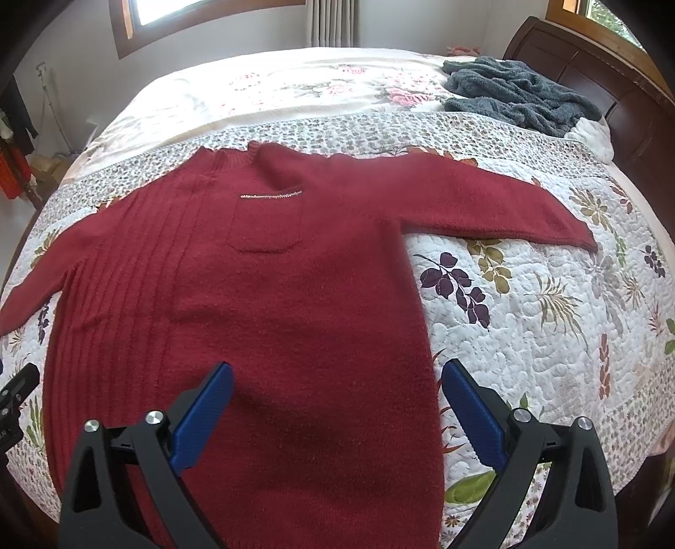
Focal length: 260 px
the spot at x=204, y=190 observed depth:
324 millimeters
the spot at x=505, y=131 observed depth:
412 millimeters
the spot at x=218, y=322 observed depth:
224 millimeters
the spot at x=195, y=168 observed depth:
354 millimeters
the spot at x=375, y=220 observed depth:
282 millimeters
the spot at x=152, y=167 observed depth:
399 millimeters
